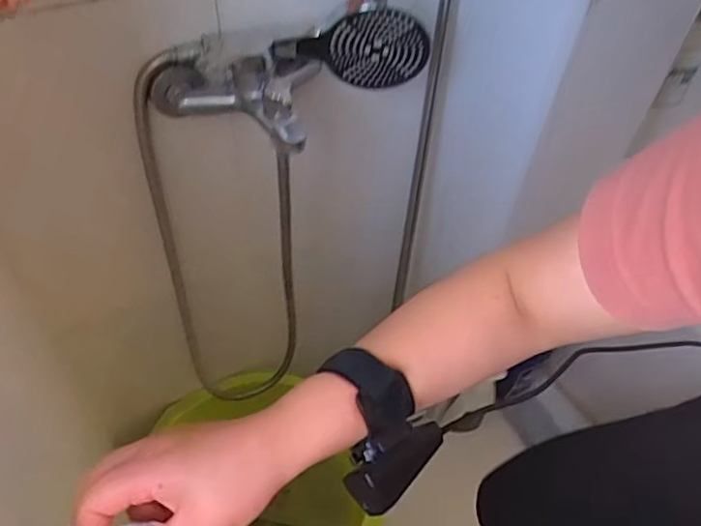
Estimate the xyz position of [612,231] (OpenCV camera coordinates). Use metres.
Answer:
(0.140, -0.017, 0.319)

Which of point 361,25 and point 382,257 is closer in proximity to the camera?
point 361,25

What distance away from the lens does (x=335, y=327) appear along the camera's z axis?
1.25 meters

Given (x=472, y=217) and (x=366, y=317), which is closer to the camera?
(x=472, y=217)

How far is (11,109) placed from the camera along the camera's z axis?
0.57 metres

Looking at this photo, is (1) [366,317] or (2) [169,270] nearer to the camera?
(2) [169,270]

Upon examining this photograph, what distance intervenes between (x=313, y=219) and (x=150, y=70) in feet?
1.42

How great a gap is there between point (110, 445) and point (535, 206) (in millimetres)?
774

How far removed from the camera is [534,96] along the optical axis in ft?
2.67

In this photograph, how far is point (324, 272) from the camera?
44.40 inches

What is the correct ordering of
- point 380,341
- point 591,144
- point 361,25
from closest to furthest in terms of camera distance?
1. point 380,341
2. point 361,25
3. point 591,144

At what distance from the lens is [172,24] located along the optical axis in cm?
61.0

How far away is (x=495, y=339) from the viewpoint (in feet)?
1.32

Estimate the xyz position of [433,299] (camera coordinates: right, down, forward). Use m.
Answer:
(0.057, 0.025, 0.412)

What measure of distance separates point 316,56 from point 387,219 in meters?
0.40

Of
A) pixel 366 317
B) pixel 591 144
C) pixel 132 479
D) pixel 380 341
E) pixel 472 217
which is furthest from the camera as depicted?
pixel 366 317

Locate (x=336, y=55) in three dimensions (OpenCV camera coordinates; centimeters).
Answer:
(-1.5, -23.1, 66.6)

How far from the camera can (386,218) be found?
3.362 feet

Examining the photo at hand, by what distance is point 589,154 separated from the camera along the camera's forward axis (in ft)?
2.76

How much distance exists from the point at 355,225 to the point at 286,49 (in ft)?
1.35

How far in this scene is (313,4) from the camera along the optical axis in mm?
701

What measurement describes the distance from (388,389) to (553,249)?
0.14 metres

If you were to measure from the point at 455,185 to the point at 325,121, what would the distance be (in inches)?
11.02
